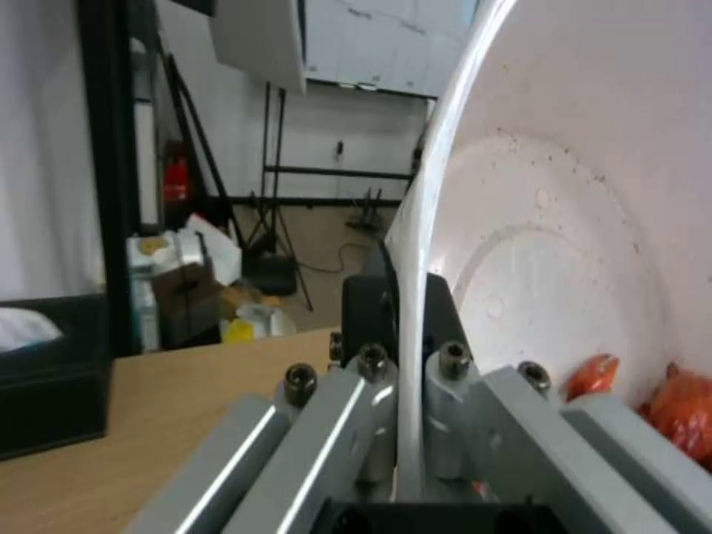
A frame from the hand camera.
I want to know how far pixel column 183, row 72 is from the camera.
A. 8.1 feet
B. 2.9 feet
C. 4.9 feet
D. 1.8 feet

A

Depth of pixel column 74, row 206 from the viewer?
A. 14.9 feet
B. 4.3 feet
C. 2.3 feet
D. 8.0 feet

C

From the camera, how far is pixel column 681, row 335?
A. 0.7 feet
B. 1.1 feet

A

What is the distance between the camera and pixel column 277, row 267?
A. 2.4 feet
B. 4.2 feet
C. 7.1 feet

C

How far does the camera sit from pixel column 220, row 39?
A. 10.1 feet
B. 5.4 feet
C. 18.8 feet
D. 2.9 feet

B

Give me the range from the camera to pixel column 625, row 189.
A. 0.3 feet
B. 0.7 feet

B

How far back from the lens is pixel column 144, row 73?
A. 9.8 feet
B. 5.4 feet

B

Say how far pixel column 74, row 206 is from pixel column 681, row 335.
A. 3.0 feet
B. 6.0 feet
C. 2.1 feet
D. 4.2 feet

A

